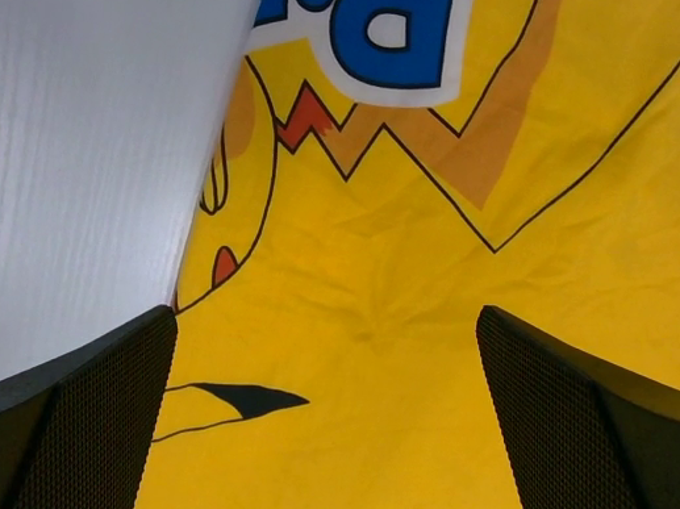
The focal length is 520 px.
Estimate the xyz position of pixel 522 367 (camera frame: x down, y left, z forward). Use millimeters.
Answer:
(26, -43, 120)

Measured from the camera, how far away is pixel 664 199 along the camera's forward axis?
272 millimetres

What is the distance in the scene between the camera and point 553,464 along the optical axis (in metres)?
0.104

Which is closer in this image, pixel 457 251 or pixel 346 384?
pixel 457 251

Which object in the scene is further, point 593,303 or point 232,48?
point 593,303

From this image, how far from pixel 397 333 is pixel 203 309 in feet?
0.329

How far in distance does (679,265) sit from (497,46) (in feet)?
0.570

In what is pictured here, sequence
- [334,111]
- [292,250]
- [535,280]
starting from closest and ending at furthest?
[334,111], [292,250], [535,280]

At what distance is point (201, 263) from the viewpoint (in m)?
0.231

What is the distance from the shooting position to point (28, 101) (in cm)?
18.9

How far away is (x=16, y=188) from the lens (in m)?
0.201

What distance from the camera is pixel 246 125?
0.210 metres

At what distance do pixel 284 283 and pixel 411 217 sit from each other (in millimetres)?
67

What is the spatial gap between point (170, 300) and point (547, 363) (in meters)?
0.177

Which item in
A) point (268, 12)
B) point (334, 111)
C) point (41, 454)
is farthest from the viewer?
point (334, 111)

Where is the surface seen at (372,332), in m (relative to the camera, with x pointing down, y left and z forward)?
(0.040, -0.017, 0.267)

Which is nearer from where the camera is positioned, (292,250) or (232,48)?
(232,48)

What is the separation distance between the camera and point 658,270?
29.1 cm

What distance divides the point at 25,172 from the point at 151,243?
5.5 cm

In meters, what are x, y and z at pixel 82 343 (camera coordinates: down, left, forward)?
(0.041, 0.118, 0.235)

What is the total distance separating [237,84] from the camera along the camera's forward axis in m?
0.202

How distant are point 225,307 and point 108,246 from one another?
0.058 metres

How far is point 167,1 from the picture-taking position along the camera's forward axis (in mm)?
186
